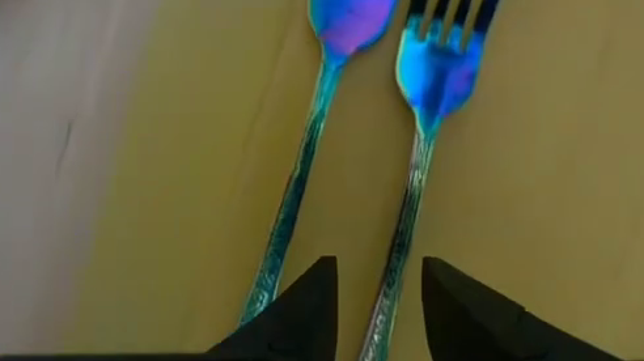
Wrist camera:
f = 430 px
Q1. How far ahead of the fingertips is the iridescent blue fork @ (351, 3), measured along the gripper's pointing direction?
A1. approximately 44 millimeters

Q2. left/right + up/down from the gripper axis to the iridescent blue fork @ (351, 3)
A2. left by 10 millimeters and up by 69 millimeters

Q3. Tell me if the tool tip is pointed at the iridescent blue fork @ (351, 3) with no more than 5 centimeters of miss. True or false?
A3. false

